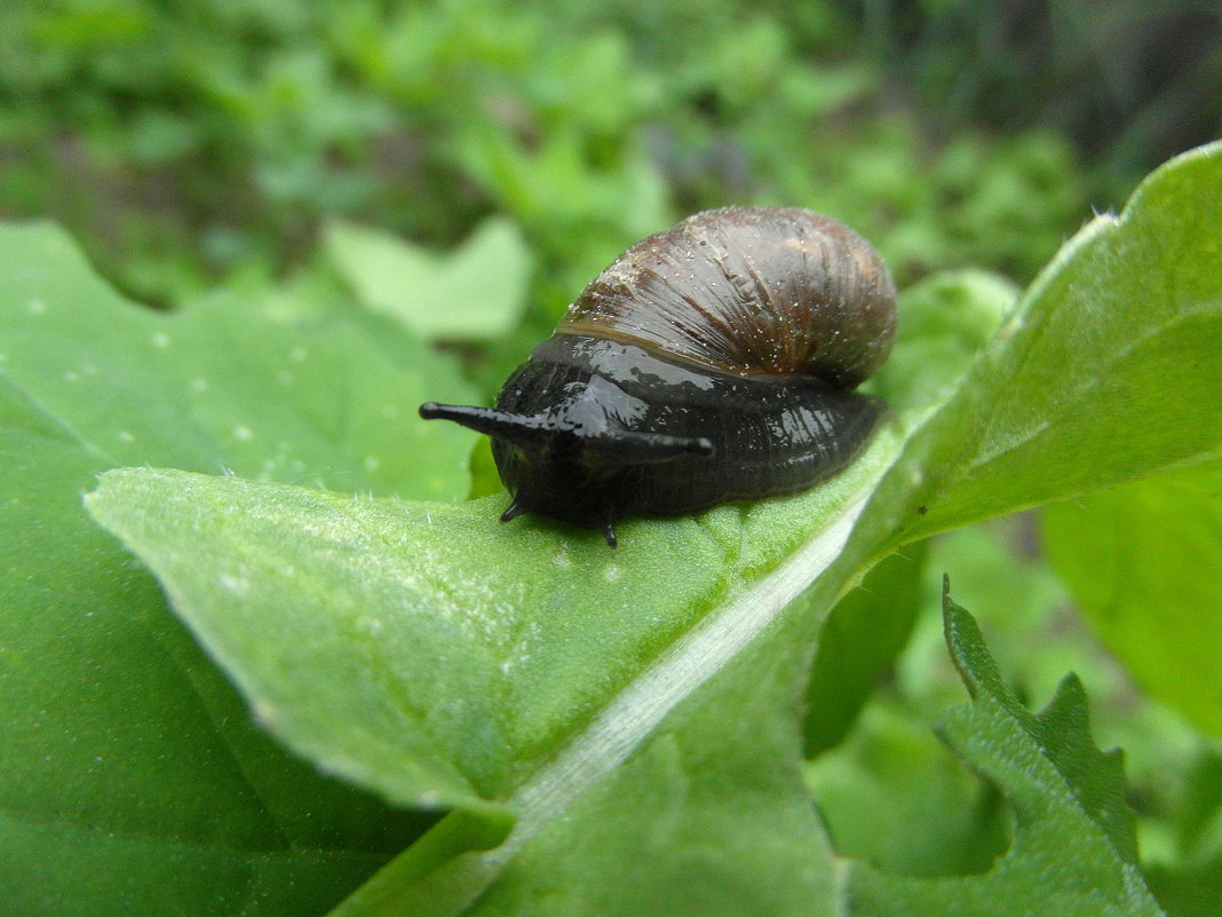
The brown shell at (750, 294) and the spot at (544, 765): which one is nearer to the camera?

spot at (544, 765)

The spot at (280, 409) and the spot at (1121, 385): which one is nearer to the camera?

spot at (1121, 385)

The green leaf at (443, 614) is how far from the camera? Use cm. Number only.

5.0

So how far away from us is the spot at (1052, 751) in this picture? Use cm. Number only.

4.9

